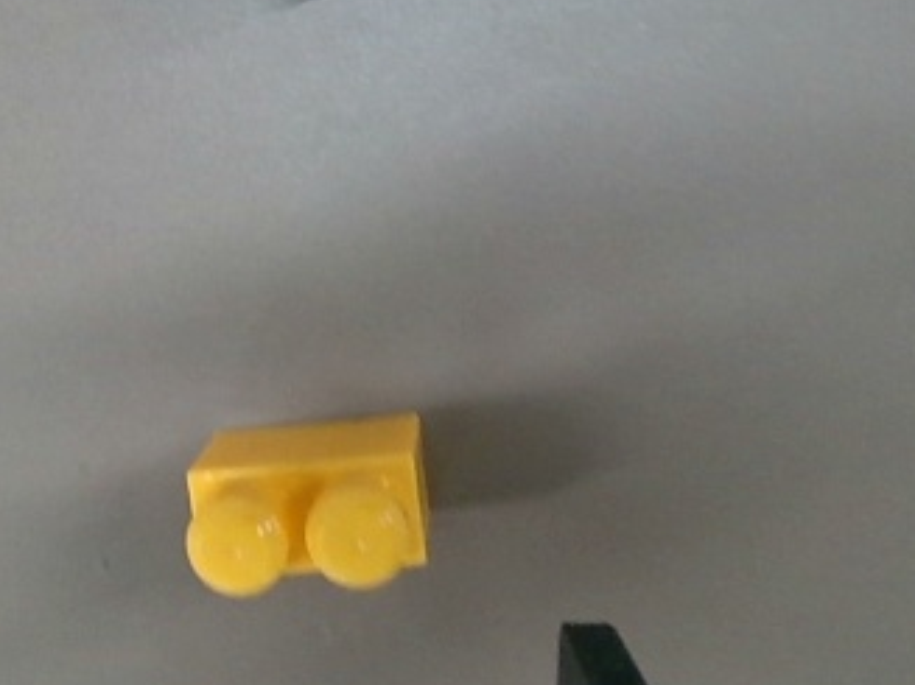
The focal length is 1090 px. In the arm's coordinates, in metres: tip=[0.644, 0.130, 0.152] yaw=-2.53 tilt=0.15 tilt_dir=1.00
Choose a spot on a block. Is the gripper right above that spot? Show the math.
Block: at (323, 501)
Spot straight below the gripper: (351, 367)
Gap right in the image: about -0.003 m
Gap up in the image: about -0.022 m
Image right, in the arm's axes = (cos(yaw), sin(yaw)) = (cos(-2.53), sin(-2.53)) = (-0.819, -0.574)
Image up, in the arm's axes = (-sin(yaw), cos(yaw)) = (0.574, -0.819)
Move = gap right * image right + gap up * image up = -0.003 * (-0.819, -0.574) + (-0.022) * (0.574, -0.819) = (-0.010, 0.020) m
New position = tip + move = (0.644, 0.130) + (-0.010, 0.020) = (0.634, 0.150) m
Length of the move = sqrt((-0.010)^2 + 0.020^2) = 0.022 m
Lined up (within 0.02 m)? 0.022 >= 0.02, so no
